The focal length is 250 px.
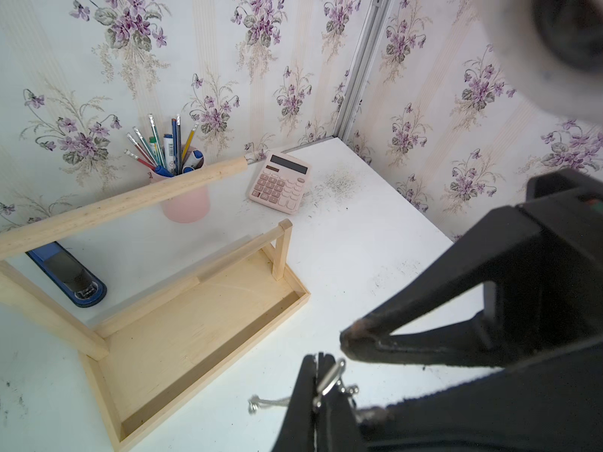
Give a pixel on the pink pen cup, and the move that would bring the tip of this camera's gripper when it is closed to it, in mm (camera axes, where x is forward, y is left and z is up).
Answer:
(187,203), offset (409, 224, 89)

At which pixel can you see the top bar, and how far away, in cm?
(114, 207), 24.4 cm

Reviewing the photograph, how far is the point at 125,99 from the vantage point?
0.453m

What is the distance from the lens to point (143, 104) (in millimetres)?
476

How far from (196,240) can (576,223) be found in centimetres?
53.6

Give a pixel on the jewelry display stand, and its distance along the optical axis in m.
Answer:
[196, 332], 0.421 m

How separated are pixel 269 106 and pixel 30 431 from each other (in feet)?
2.135

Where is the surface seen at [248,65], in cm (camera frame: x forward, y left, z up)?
(54.7, 11.0, 32.1)

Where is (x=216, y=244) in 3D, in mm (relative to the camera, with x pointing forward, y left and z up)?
(524, 168, -34)

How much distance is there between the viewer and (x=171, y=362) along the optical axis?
0.390 meters

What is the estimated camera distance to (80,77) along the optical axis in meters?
0.403

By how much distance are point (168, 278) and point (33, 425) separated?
212 mm

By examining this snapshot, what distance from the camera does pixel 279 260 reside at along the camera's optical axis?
1.465 ft

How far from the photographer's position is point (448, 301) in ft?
0.279

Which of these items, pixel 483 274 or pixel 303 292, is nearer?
pixel 483 274

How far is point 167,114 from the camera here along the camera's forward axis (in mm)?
513

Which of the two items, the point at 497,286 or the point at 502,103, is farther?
the point at 502,103

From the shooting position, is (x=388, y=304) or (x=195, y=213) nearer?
(x=388, y=304)

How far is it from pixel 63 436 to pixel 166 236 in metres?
0.287

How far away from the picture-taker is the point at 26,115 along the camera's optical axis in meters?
0.394
